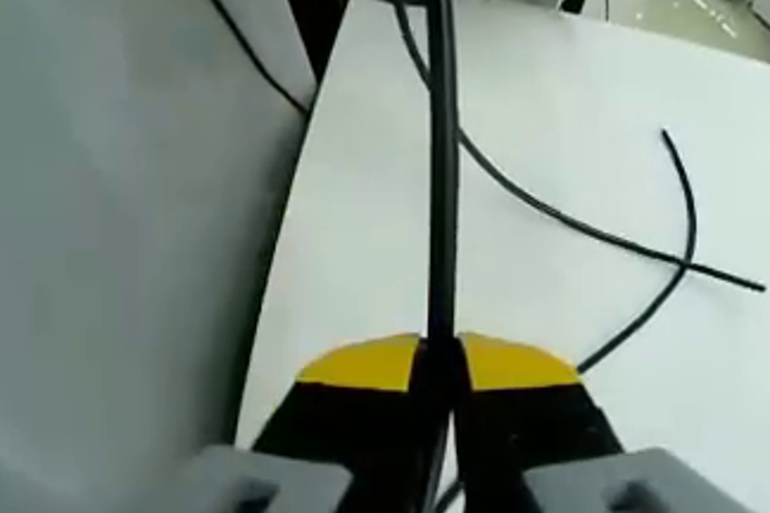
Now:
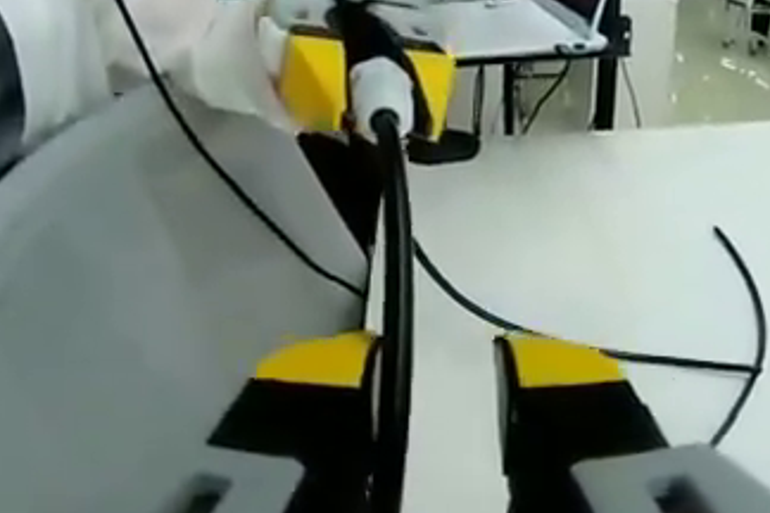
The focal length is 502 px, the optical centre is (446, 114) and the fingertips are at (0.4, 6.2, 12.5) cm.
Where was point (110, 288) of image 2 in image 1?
[58, 62]
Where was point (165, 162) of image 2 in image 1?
out of view
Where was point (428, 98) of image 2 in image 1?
out of view
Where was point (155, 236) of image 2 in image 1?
[115, 19]
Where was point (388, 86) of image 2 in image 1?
out of view
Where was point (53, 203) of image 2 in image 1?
out of view
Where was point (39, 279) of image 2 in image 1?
out of view
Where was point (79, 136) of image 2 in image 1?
out of view
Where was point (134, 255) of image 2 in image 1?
[88, 35]
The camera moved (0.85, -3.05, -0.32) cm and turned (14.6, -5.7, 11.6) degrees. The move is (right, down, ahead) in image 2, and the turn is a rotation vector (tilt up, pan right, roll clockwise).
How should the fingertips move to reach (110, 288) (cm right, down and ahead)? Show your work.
Same point in image 1: (58, 62)
Lens distortion: too large to triangulate
Estimated depth ≈ 20.9 cm
Right of the camera ≈ -17.7 cm
Down from the camera ≈ 9.2 cm
From the fingertips = (right, down, depth) - fingertips = (-17.7, 9.2, 20.9) - (0.4, 6.2, 12.5) = (-18.1, 3.0, 8.4) cm
Between the fingers? no
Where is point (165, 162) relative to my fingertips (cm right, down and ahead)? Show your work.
Same point in image 1: out of view, so can't triangulate
Estimated depth ≈ 28.0 cm
Right of the camera ≈ -17.7 cm
Down from the camera ≈ 3.1 cm
From the fingertips = (right, down, depth) - fingertips = (-17.7, 3.1, 28.0) - (0.4, 6.2, 12.5) = (-18.1, -3.1, 15.5) cm
Between the fingers? no
